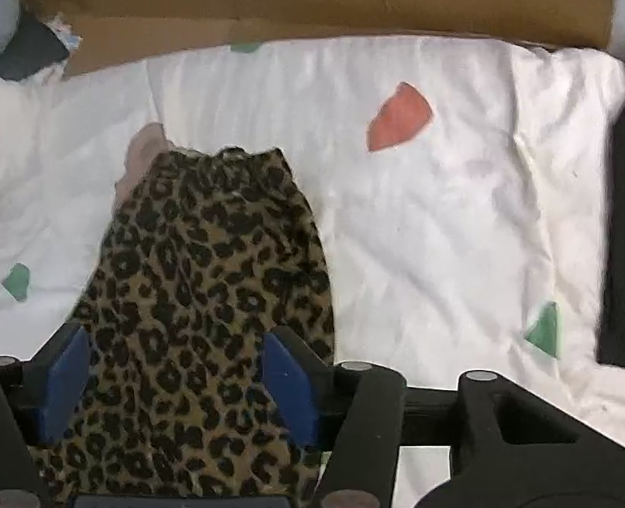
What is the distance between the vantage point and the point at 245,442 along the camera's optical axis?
16.65 inches

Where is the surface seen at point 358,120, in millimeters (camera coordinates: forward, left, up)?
(536, -46, 125)

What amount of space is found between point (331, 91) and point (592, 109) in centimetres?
25.9

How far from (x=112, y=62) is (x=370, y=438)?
2.505 ft

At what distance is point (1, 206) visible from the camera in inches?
25.43

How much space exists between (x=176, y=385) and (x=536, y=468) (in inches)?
16.57

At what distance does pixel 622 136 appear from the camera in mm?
415

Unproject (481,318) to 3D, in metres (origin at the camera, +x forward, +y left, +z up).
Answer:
(0.428, -0.131, -0.051)

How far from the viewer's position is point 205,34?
2.241 feet

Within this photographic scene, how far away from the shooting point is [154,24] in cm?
73.2

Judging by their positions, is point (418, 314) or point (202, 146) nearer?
point (418, 314)

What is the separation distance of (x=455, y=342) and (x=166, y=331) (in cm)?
23.7

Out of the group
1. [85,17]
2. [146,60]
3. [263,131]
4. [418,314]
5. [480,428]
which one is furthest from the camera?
[85,17]

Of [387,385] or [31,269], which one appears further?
[31,269]

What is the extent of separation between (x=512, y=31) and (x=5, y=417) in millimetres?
561

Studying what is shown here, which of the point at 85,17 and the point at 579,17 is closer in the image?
the point at 579,17

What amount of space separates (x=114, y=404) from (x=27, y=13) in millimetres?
641

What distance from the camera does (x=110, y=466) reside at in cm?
45.1

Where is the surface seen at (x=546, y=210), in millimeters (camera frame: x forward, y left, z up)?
(439, -192, 30)

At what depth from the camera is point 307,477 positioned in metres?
0.40

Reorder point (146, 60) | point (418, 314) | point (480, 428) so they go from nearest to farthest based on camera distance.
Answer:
point (480, 428), point (418, 314), point (146, 60)

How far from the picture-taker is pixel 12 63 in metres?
0.72

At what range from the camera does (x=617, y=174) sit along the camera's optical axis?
413mm
